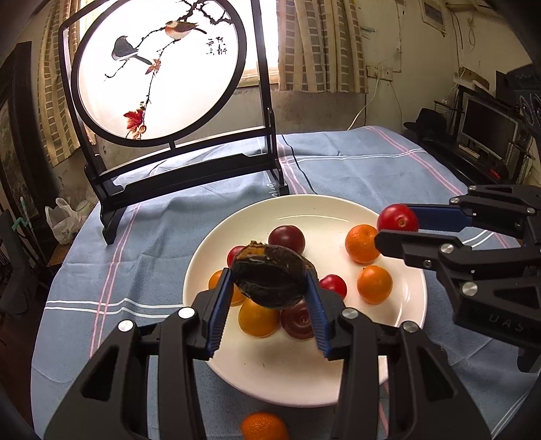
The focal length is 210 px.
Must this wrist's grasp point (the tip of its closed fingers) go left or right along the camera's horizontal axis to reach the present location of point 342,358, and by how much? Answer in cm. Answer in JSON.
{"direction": "right", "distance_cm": 2.9}

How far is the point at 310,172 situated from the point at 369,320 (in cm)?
37.0

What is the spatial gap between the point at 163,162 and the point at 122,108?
0.905 feet

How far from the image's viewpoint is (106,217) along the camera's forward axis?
0.31 m

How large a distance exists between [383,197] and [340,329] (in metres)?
0.33

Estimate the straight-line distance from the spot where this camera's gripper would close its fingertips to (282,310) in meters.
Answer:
0.06

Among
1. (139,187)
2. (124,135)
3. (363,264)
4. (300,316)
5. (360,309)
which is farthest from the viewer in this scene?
(139,187)

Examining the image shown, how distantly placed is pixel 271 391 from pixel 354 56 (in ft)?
3.52

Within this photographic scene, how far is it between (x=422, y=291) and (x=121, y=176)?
27.07 inches

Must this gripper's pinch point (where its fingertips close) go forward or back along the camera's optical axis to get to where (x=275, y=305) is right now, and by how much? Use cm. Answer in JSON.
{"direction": "back", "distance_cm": 2.0}

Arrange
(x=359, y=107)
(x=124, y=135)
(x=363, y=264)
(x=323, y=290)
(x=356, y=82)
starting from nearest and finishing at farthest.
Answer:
(x=323, y=290) < (x=363, y=264) < (x=124, y=135) < (x=356, y=82) < (x=359, y=107)

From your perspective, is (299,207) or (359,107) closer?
(299,207)

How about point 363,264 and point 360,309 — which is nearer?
point 360,309

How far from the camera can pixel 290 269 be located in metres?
0.10

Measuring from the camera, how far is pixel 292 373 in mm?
146

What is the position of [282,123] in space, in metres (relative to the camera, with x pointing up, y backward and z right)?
(0.511, -0.982, 0.077)

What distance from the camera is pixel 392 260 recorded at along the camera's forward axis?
0.701ft

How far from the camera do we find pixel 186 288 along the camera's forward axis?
0.19m

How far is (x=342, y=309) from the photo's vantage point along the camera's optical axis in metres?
0.08

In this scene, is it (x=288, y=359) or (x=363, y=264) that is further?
(x=363, y=264)

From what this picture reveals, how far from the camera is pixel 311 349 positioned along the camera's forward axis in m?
0.16

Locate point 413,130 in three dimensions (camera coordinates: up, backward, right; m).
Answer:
(0.537, -0.905, 0.849)

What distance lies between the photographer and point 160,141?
11.72 inches

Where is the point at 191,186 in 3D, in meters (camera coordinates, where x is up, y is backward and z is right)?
(0.067, -0.361, -0.140)

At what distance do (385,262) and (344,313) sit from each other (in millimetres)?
181

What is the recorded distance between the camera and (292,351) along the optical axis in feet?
0.54

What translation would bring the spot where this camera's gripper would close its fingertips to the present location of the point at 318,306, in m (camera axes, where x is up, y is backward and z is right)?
(-0.002, 0.046, 0.023)
